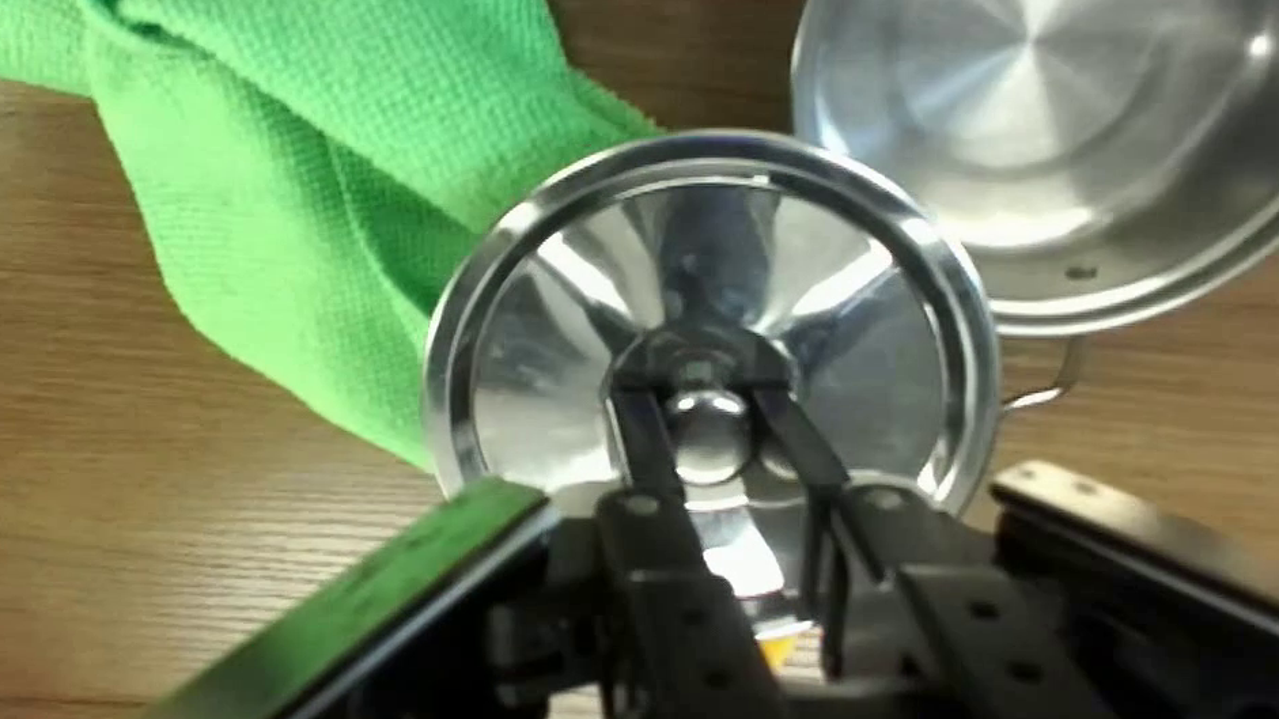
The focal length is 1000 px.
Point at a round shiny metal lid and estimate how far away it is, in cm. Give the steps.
Position in the image: (726, 222)
Edges: (440, 305), (991, 325)
Apparent size = √((991 − 440)² + (325 − 305)²) = 551 px
Physical size ≈ 9.7 cm
Distance = focal length × physical size ÷ apparent size = 1000 × 9.7 ÷ 551 = 17.6 cm
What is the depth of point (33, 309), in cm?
25.0
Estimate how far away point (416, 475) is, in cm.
25.8
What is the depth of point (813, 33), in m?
0.193
